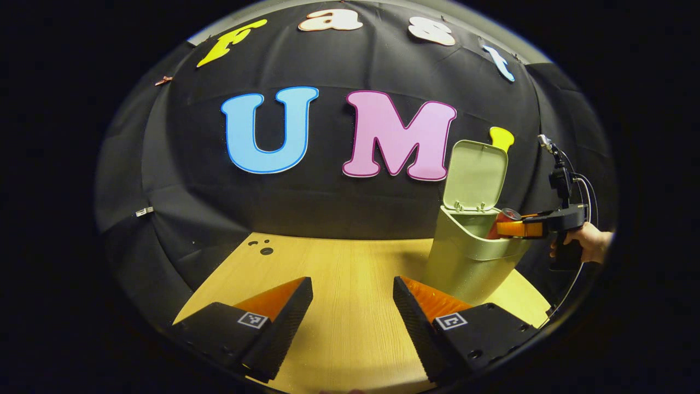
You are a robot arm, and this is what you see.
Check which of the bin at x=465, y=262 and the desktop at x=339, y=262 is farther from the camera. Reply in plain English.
When the bin at x=465, y=262 and the desktop at x=339, y=262 are compared by camera distance, the farther is the desktop.
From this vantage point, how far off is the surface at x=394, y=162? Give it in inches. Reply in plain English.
The image puts the surface at x=394, y=162 at a depth of 19.7 in.
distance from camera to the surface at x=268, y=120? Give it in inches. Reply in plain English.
The z-distance from the camera to the surface at x=268, y=120 is 16.3 in.
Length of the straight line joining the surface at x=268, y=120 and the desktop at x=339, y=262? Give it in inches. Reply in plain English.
The real-world distance between the surface at x=268, y=120 and the desktop at x=339, y=262 is approximately 21.9 in.
